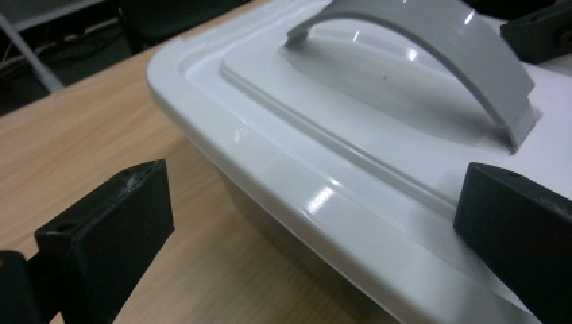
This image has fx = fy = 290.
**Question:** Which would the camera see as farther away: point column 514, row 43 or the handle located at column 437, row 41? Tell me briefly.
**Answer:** Farther: point column 514, row 43

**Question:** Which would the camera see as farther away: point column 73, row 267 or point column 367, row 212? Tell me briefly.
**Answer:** Farther: point column 367, row 212

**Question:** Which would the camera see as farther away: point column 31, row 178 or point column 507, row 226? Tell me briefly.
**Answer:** Farther: point column 31, row 178

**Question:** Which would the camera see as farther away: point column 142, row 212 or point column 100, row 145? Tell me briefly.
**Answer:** Farther: point column 100, row 145

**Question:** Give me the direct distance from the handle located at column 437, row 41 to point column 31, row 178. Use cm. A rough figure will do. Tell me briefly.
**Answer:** Straight line: 37cm.

